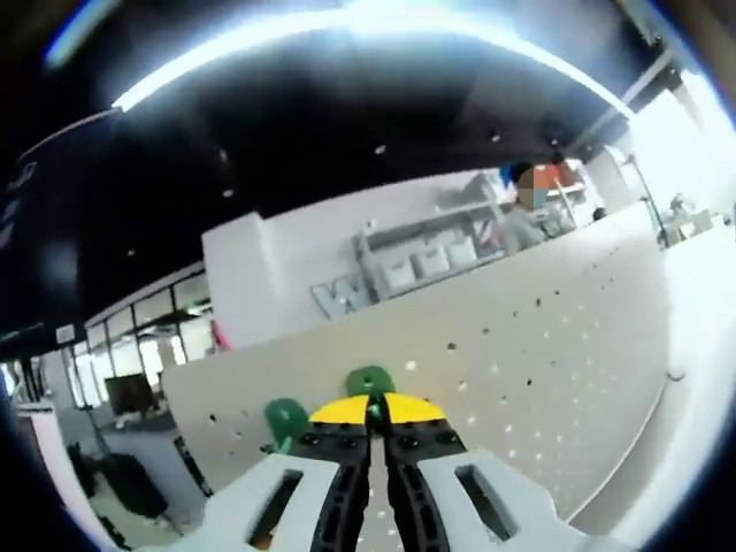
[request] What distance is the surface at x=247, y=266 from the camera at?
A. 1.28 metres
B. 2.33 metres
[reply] B
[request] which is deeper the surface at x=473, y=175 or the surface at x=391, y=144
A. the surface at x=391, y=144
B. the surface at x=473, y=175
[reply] B
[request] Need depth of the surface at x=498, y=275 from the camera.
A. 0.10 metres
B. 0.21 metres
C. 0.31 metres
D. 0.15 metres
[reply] D
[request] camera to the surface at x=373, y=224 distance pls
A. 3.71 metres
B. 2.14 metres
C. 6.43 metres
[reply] B
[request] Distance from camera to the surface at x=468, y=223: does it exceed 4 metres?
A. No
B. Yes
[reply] A
